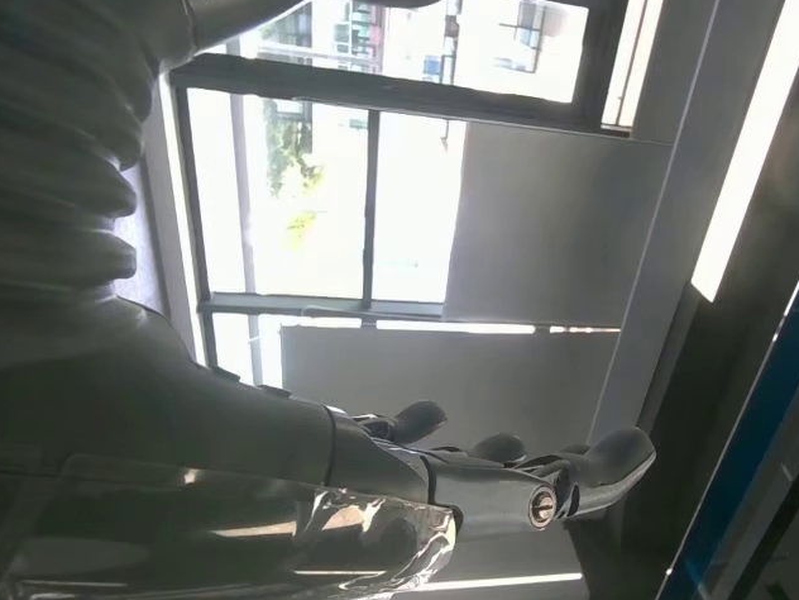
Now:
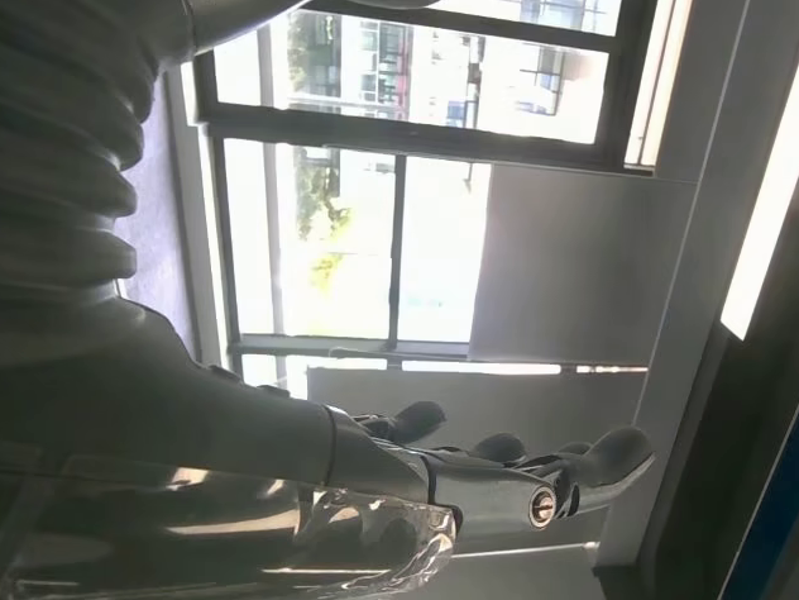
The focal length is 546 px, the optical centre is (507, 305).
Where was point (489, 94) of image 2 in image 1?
[467, 48]
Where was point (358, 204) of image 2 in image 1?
[331, 161]
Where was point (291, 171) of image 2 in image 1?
[261, 125]
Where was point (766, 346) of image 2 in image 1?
[734, 307]
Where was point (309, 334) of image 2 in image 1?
[281, 293]
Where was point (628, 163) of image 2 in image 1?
[606, 124]
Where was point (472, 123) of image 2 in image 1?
[449, 79]
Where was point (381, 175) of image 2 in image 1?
[354, 131]
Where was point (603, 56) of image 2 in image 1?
[583, 12]
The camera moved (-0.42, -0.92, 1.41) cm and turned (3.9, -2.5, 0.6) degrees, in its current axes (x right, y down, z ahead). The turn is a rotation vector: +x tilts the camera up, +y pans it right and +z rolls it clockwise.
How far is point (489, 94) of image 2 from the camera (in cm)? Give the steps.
Match in image 1: (467, 48)
Lens distortion: small
Corrected for the turn = (467, 48) rotated by (-3.9, 2.5, -0.6) degrees = (489, 93)
Shift in y = 93 - 94 = -1 px, too small to triangulate
Depth ≈ 272.0 cm
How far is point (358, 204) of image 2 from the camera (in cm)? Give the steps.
Match in image 1: (331, 161)
Lens distortion: small
Corrected for the turn = (331, 161) rotated by (-3.9, 2.5, -0.6) degrees = (358, 203)
Shift in y = 203 - 204 = -1 px, too small to triangulate
Depth ≈ 286.8 cm
